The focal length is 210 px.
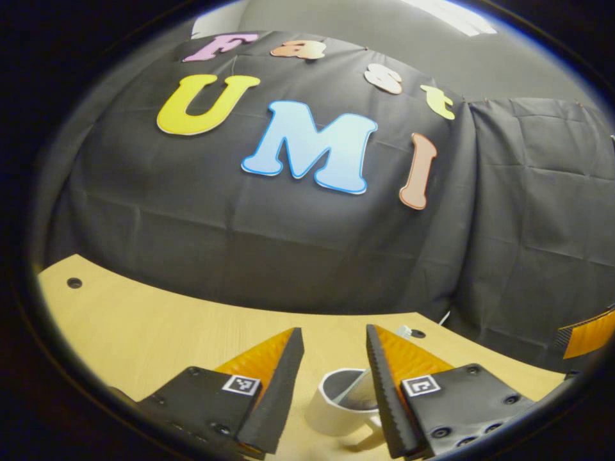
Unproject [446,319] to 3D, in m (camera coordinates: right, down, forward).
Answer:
(0.700, 0.525, 0.786)

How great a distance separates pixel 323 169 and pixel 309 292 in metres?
0.484

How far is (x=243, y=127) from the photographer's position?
613 millimetres

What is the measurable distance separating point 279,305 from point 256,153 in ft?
1.923

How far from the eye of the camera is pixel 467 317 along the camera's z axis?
0.676 m

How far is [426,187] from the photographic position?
2.491 ft

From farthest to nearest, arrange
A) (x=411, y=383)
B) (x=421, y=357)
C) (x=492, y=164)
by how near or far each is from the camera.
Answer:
(x=492, y=164) > (x=421, y=357) > (x=411, y=383)

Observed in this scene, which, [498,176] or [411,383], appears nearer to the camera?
[411,383]

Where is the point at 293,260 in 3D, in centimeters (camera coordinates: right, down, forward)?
(-4.9, 11.4, 67.3)

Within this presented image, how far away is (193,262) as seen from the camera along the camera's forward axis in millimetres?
587

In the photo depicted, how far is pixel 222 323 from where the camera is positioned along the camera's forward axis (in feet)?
1.287

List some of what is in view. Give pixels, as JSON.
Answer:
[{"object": "toothbrush", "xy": [364, 387]}, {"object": "wooden desktop", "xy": [138, 327]}, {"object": "white cup", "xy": [337, 407]}]

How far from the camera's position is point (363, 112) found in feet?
2.311

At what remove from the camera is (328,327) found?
1.548 feet

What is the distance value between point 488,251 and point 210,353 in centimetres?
111.8

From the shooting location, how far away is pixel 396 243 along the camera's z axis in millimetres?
757

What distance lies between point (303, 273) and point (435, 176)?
75.1cm

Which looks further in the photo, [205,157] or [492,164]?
[492,164]
